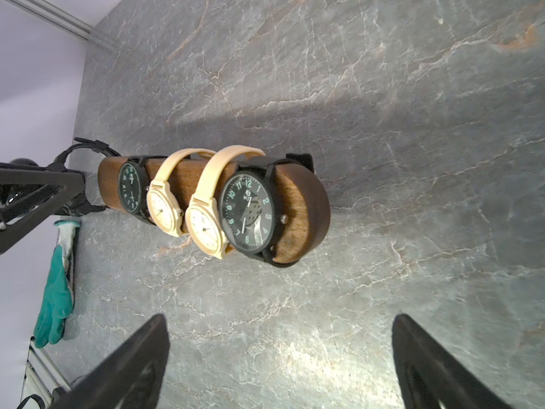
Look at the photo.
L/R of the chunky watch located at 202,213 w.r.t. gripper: Left
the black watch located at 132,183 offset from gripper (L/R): Left by 11.9cm
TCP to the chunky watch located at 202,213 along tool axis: 6.2cm
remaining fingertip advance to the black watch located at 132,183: 11.9cm
